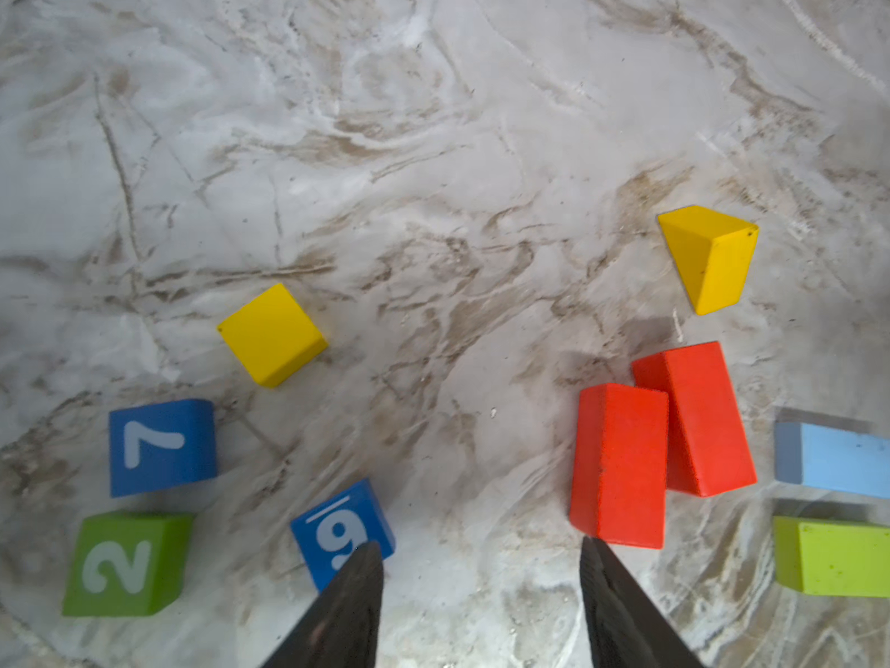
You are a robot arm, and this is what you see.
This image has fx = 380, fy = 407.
If the image is covered over from the bottom upward, is the blue cube located at (163, 437) hidden before the green cube located at (125, 576)?
no
If the green cube located at (125, 576) rolls and bumps the yellow cube located at (274, 339), does the yellow cube located at (274, 339) get pushed left or right as the camera sees it?
right
If a laser pointer held at the yellow cube located at (274, 339) put its dot on the green cube located at (125, 576), in which direction across the image was it shining, right or left?
left
